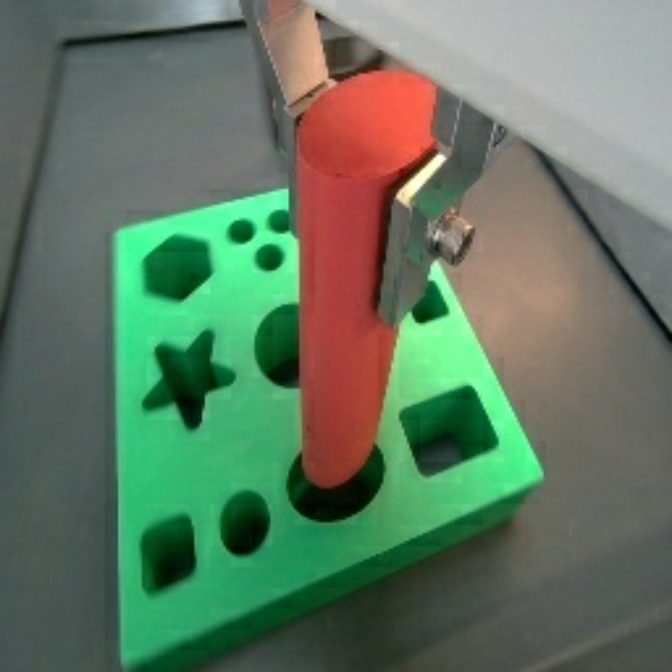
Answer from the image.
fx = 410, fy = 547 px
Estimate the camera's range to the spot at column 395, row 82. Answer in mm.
138 millimetres
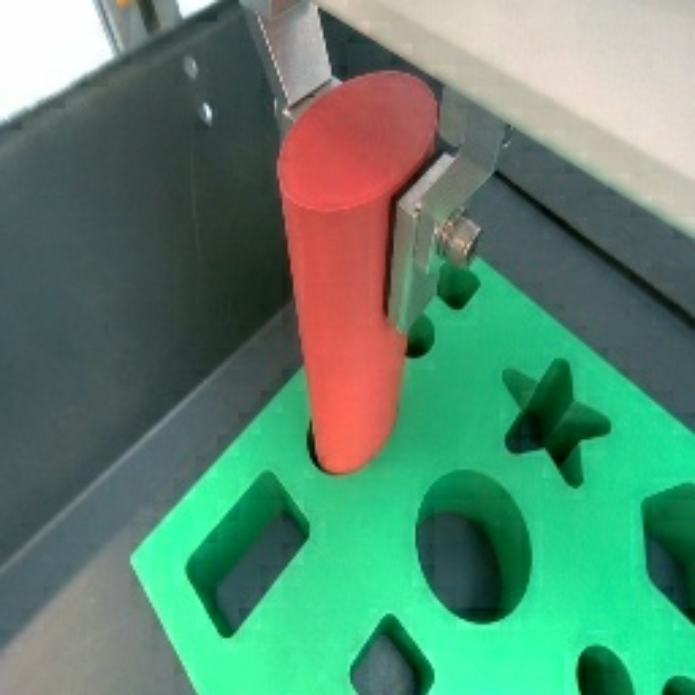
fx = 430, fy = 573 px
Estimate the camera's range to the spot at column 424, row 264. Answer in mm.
109 millimetres
